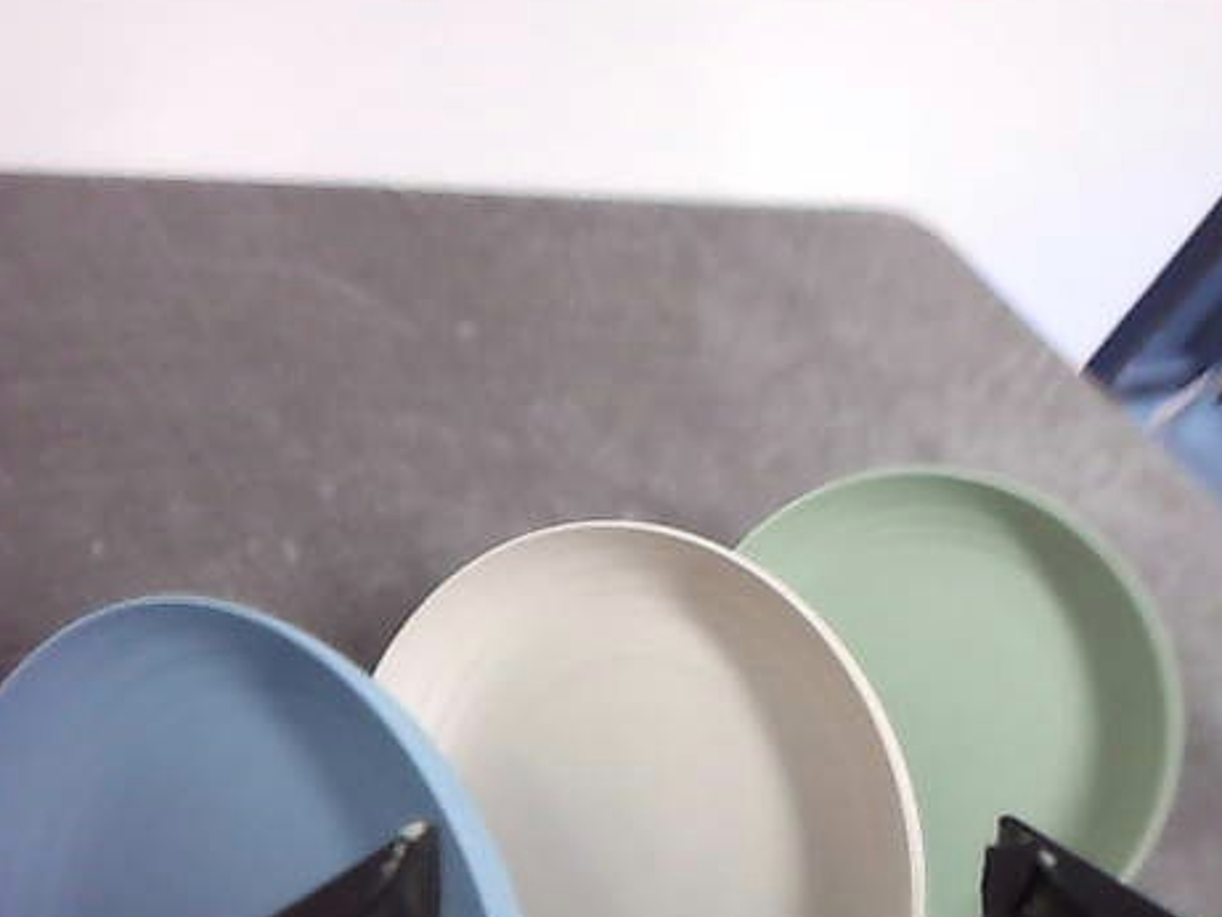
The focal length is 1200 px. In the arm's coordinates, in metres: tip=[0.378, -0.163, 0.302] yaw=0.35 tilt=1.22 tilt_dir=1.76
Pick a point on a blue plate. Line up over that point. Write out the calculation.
Blue plate: pixel (139, 857)
Going straight down, the gripper lands: below the picture
Error right in the picture ~ -0.077 m
Error up in the picture ~ 0.107 m
Picture right, in the arm's axes = (cos(yaw), sin(yaw)) = (cos(0.35), sin(0.35)) = (0.939, 0.343)
Picture up, in the arm's axes = (-sin(yaw), cos(yaw)) = (-0.343, 0.939)
Move = error right * picture right + error up * picture up = -0.077 * (0.939, 0.343) + 0.107 * (-0.343, 0.939) = (-0.109, 0.074) m
New position = tip + move = (0.378, -0.163) + (-0.109, 0.074) = (0.269, -0.089) m
Length of the move = sqrt((-0.109)**2 + 0.074**2) = 0.132 m
Lined up before moving (within 0.02 m)? 0.132 >= 0.02, so no
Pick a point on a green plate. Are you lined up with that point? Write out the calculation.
Green plate: pixel (992, 671)
Going straight down, the gripper lands: below the picture
Error right in the picture ~ 0.206 m
Error up in the picture ~ 0.277 m
Picture right, in the arm's axes = (cos(yaw), sin(yaw)) = (cos(0.35), sin(0.35)) = (0.939, 0.343)
Picture up, in the arm's axes = (-sin(yaw), cos(yaw)) = (-0.343, 0.939)
Move = error right * picture right + error up * picture up = 0.206 * (0.939, 0.343) + 0.277 * (-0.343, 0.939) = (0.098, 0.331) m
New position = tip + move = (0.378, -0.163) + (0.098, 0.331) = (0.476, 0.168) m
Length of the move = sqrt(0.098**2 + 0.331**2) = 0.345 m
Lined up (within 0.02 m)? 0.345 >= 0.02, so no
